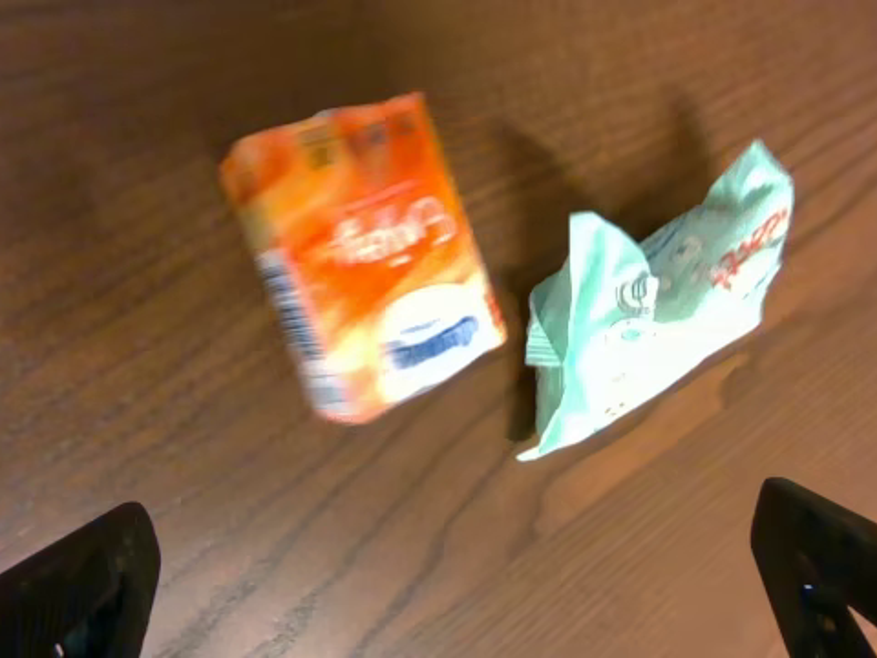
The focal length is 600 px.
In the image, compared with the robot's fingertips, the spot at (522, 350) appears higher.
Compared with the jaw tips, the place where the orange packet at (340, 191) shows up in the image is higher.
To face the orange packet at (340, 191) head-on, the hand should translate 2.5 centimetres to the left and 4.0 centimetres up.
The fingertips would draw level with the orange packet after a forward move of 8.0 centimetres.
